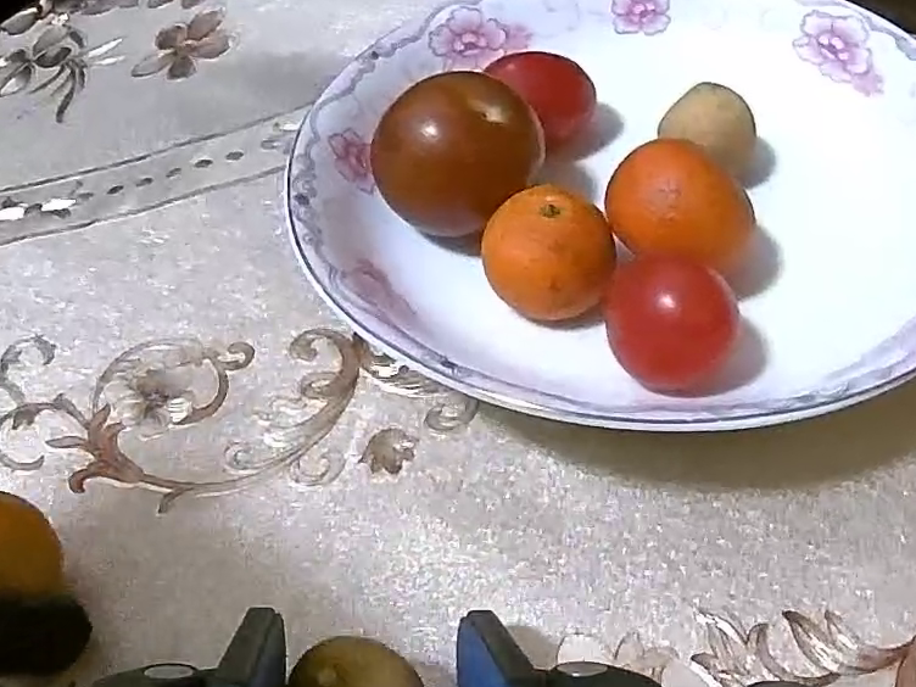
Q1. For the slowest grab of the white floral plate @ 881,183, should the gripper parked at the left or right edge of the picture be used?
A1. left

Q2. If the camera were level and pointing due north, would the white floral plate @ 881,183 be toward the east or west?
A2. east

